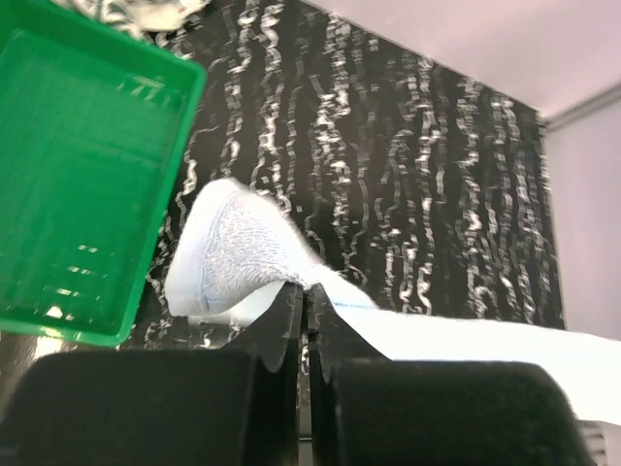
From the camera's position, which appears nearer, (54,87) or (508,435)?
(508,435)

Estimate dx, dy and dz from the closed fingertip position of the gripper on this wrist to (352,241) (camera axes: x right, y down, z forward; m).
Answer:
(0.069, -0.012, 0.475)

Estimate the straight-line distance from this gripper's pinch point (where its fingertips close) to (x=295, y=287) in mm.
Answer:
26

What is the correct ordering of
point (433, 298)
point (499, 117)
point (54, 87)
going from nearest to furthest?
point (54, 87)
point (433, 298)
point (499, 117)

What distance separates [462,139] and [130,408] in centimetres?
87.0

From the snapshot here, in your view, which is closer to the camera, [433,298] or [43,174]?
[43,174]

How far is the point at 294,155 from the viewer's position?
613 mm

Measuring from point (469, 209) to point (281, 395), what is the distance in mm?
787

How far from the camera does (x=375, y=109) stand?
0.714 meters

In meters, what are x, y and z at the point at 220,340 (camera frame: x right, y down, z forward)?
(-0.121, 0.137, 0.500)

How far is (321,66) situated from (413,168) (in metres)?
0.254

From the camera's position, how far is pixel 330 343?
0.080 metres

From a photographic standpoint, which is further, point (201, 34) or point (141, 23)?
point (201, 34)

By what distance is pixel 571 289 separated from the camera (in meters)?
0.849

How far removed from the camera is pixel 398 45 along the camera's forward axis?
78.3 centimetres

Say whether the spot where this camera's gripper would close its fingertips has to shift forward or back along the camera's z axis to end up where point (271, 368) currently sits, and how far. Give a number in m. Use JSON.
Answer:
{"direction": "back", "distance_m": 0.108}

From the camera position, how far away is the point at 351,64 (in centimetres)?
71.3

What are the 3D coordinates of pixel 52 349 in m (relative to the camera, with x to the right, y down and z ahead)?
(-0.290, 0.126, 0.419)

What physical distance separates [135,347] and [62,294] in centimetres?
10.3

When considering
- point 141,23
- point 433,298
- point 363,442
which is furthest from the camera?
point 433,298

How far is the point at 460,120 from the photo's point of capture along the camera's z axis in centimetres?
81.4

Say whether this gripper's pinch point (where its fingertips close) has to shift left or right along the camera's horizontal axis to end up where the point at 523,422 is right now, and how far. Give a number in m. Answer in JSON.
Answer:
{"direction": "right", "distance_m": 0.019}

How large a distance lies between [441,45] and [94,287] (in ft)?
2.562

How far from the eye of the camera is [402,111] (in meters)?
0.743

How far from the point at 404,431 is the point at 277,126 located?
0.616 m

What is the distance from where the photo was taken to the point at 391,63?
29.98 inches

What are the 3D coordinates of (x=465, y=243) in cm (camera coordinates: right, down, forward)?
(29.9, 1.3, 73.6)
